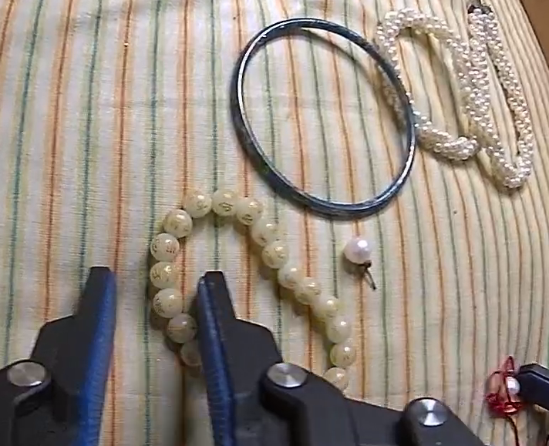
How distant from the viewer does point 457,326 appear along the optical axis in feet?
0.542

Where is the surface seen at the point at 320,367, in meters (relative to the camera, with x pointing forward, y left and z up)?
(0.137, -0.015, -0.043)

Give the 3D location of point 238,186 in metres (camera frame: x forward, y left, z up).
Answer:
(0.137, 0.010, 0.010)

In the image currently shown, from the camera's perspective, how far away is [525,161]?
20.4 centimetres

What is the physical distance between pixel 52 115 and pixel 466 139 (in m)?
0.158

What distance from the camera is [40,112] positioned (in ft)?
0.376

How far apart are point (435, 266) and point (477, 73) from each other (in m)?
0.099

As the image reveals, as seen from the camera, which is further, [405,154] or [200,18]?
[405,154]

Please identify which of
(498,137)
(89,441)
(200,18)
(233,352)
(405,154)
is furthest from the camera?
(498,137)

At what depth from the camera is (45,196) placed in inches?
4.38

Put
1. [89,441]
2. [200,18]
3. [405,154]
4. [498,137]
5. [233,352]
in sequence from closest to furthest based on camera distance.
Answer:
[89,441] < [233,352] < [200,18] < [405,154] < [498,137]

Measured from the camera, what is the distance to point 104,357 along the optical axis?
0.089 metres

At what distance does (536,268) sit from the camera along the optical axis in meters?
0.196

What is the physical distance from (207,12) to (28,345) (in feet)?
0.381

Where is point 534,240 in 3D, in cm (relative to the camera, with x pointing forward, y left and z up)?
(19.9, -12.4, -1.2)

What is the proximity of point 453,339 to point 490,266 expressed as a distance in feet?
0.118

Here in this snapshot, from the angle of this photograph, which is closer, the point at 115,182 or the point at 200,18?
the point at 115,182

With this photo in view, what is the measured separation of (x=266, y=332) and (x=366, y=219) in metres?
0.069

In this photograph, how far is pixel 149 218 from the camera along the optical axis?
123 mm

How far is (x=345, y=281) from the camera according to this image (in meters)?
0.147

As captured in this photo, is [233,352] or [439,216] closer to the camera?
[233,352]

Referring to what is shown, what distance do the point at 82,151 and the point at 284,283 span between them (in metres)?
0.067

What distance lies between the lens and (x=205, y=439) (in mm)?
118
